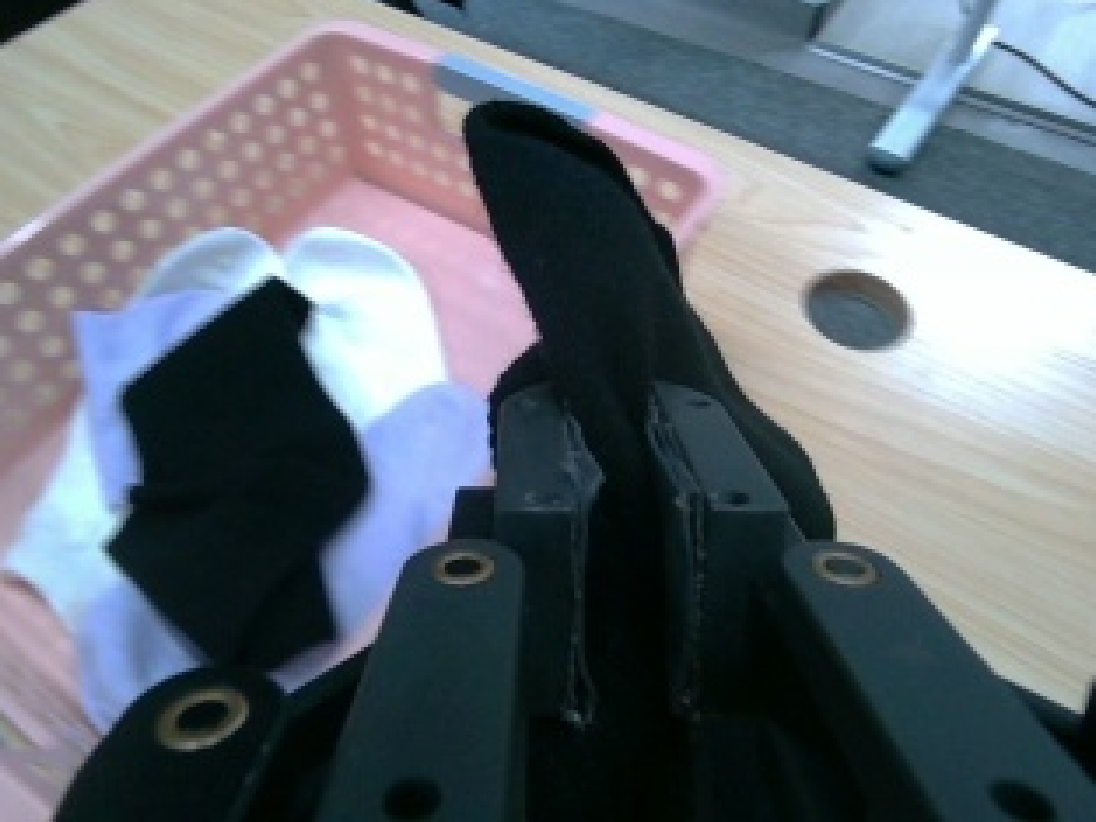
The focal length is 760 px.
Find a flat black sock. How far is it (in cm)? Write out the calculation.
Position in the image: (232, 463)
Edge pixels: (142, 462), (365, 483)
Size in pixels = √((365 − 142)² + (483 − 462)²) = 224 px
True size ≈ 8.4 cm
Distance from the camera = focal length × true size ÷ size in pixels = 760 × 8.4 ÷ 224 = 28.5 cm
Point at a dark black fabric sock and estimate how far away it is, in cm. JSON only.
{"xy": [569, 229], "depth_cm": 10.1}
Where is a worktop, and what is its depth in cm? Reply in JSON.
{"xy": [859, 309], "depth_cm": 36.9}
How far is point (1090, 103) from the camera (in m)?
1.393
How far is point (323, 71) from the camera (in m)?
0.360
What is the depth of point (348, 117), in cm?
38.3
